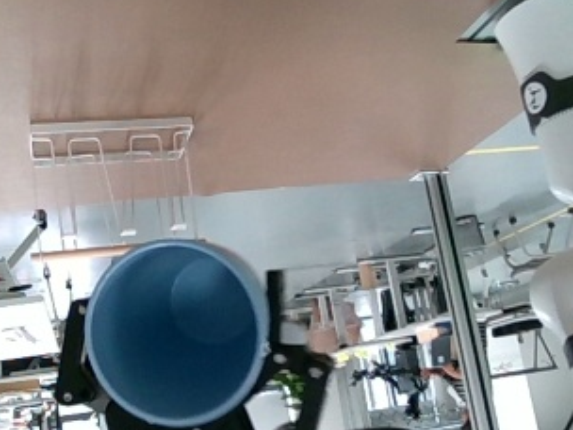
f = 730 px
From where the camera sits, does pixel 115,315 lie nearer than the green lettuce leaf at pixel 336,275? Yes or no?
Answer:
no green lettuce leaf in view
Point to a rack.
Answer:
112,140
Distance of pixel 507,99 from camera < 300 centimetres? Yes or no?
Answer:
yes
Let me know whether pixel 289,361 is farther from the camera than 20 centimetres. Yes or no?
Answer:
yes
